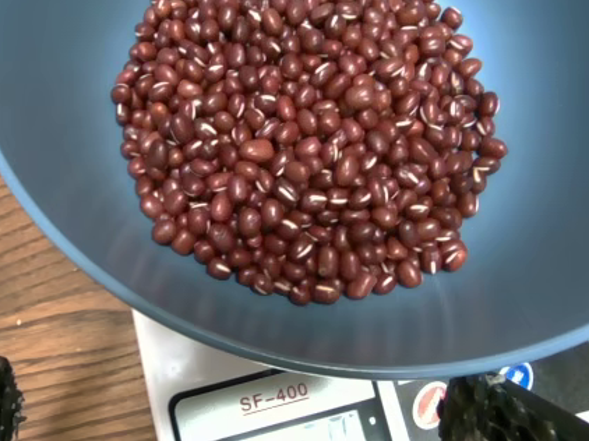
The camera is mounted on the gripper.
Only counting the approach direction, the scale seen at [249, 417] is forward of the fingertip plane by 34 millimeters.
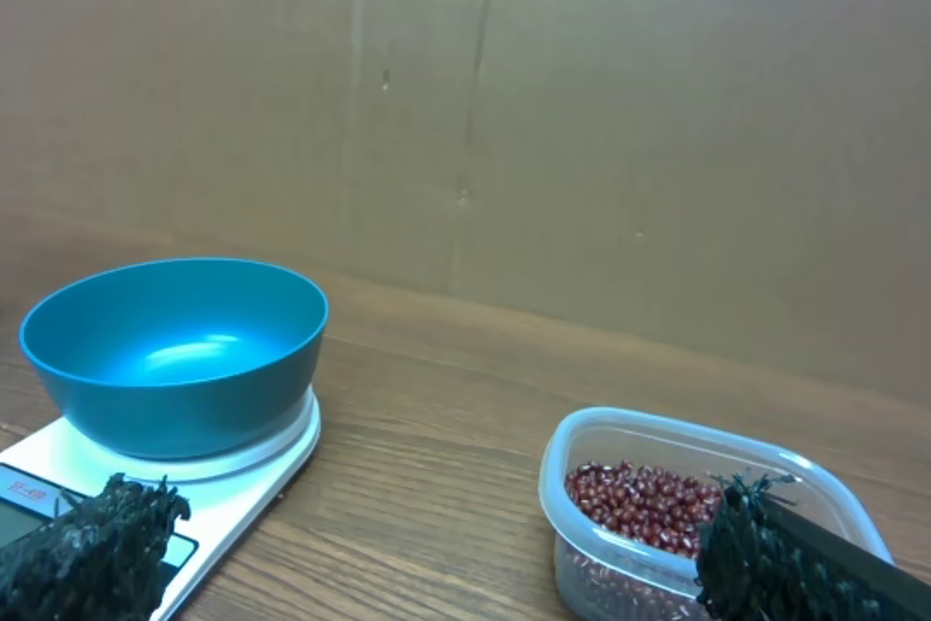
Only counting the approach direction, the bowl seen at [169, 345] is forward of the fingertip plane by 274 millimeters.
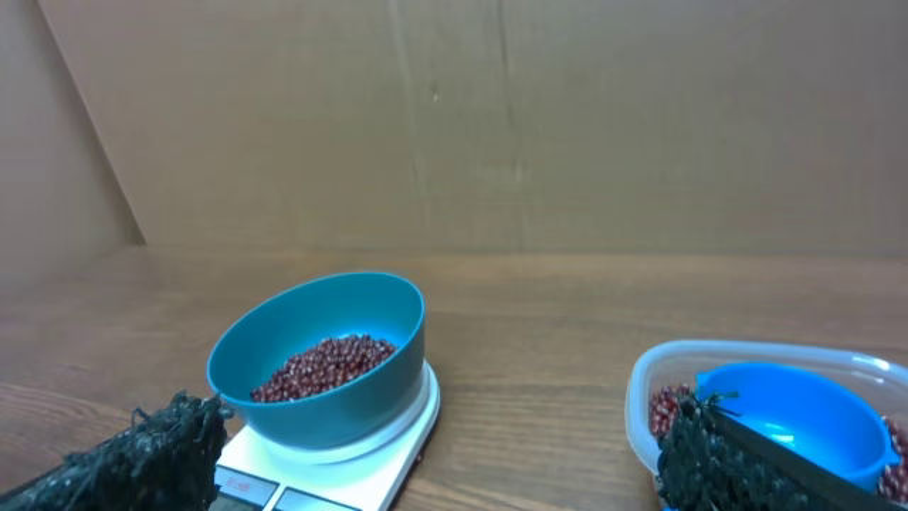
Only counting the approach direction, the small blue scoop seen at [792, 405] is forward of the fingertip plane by 148 millimeters.
